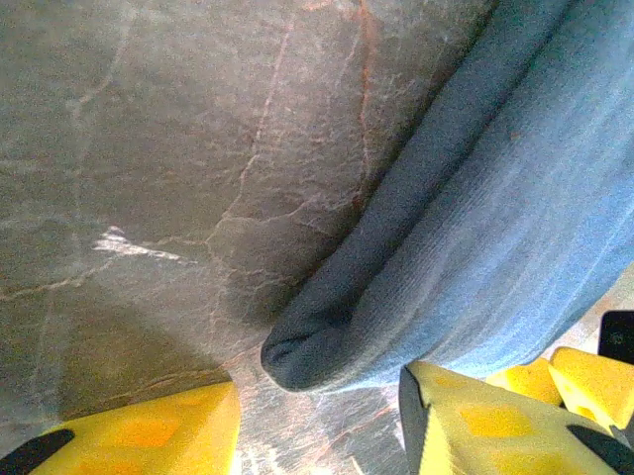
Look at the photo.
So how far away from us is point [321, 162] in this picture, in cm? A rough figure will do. 7 cm
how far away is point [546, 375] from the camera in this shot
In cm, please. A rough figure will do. 24 cm
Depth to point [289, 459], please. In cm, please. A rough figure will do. 14 cm
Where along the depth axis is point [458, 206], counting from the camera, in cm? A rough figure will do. 8 cm
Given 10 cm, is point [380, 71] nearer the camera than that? yes
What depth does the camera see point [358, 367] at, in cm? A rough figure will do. 8 cm
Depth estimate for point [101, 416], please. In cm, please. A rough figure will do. 7 cm
